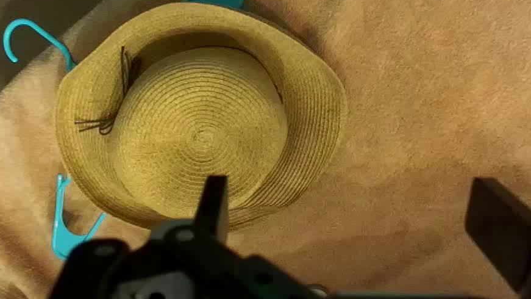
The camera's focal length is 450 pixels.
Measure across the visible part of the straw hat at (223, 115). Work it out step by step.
True size ≈ 32.7 cm
Opposite edges: (55, 113), (344, 117)
Size in pixels = √((344 − 55)² + (117 − 113)²) = 289 px
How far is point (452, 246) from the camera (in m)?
0.574
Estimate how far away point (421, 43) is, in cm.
49.1
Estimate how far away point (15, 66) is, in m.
1.450
